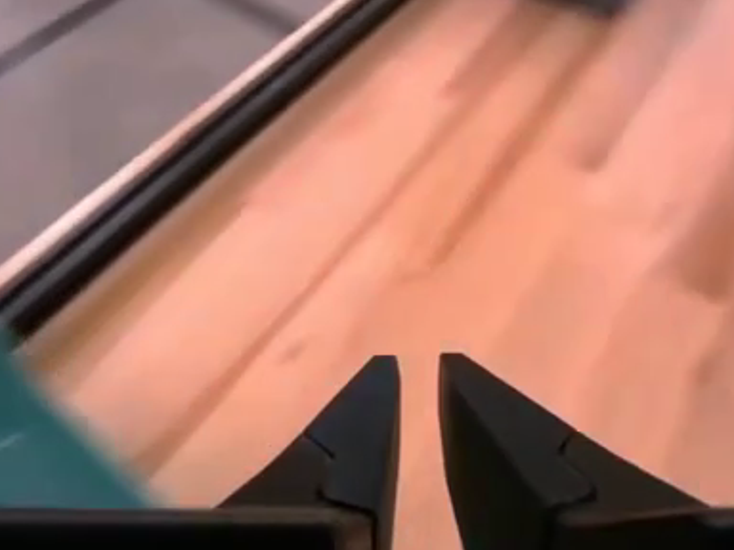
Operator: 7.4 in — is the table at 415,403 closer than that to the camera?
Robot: no
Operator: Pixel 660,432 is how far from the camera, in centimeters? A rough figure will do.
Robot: Depth: 28 cm.
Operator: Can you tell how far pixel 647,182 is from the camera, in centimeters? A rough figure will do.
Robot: Maybe 37 cm.
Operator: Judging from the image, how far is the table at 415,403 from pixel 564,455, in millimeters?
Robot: That's roughly 222 mm.
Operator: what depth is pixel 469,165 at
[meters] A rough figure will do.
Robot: Looks like 0.37 m.
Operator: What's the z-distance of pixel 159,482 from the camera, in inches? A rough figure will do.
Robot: 10 in or so.
